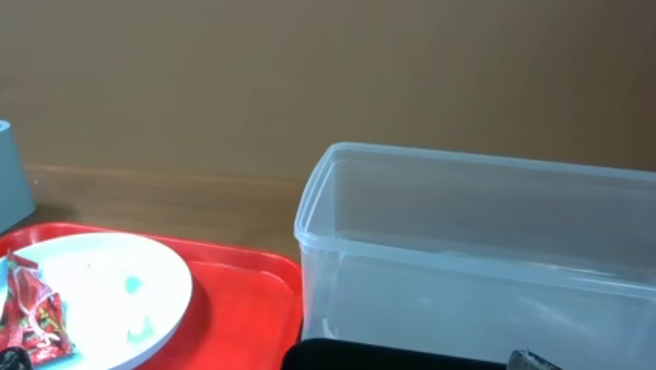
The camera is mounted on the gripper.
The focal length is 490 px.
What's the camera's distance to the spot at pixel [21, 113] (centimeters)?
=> about 61.1 centimeters
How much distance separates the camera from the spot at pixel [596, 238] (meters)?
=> about 0.445 meters
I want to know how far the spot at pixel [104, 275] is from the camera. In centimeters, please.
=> about 40.5 centimeters
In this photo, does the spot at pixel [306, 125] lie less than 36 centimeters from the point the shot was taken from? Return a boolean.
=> false
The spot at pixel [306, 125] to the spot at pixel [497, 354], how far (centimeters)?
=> about 36.3 centimeters
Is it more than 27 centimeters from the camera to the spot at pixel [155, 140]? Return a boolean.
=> true
